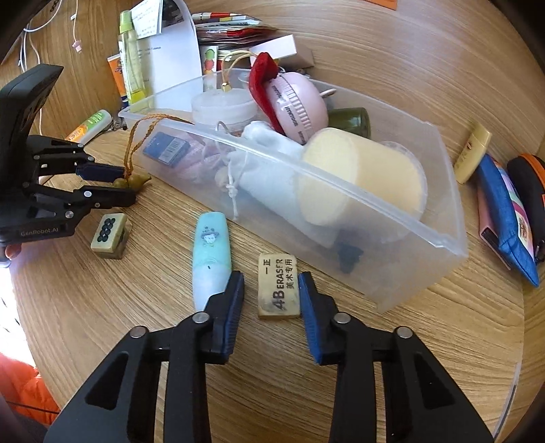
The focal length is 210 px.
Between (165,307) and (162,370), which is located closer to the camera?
(162,370)

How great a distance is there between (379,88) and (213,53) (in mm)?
245

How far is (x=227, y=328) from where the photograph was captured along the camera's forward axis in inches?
2.80

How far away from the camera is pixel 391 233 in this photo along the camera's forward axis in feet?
0.24

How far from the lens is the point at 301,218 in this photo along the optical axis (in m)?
0.11

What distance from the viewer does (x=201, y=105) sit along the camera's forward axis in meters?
0.16

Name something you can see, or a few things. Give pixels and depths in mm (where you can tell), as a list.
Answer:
- yellow tube (473, 153)
- gourd charm (136, 181): 168 mm
- mahjong tile (110, 235): 124 mm
- orange-black case (531, 184)
- clear plastic bin (443, 239)
- blue pouch (504, 211)

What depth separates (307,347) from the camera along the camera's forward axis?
10.5cm

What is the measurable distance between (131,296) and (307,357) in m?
0.12

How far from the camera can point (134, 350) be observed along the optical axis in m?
0.05

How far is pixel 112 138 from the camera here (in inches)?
9.72

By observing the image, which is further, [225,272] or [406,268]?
[225,272]

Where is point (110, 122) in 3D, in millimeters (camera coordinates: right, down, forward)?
(-294, -192, 271)

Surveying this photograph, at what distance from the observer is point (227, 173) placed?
114mm

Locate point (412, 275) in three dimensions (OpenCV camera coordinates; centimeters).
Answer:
(6.8, 2.3, 8.1)

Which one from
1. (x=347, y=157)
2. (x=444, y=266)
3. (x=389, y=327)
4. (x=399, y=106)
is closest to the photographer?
(x=444, y=266)

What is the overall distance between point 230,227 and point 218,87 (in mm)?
188

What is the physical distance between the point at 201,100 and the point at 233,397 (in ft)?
0.77
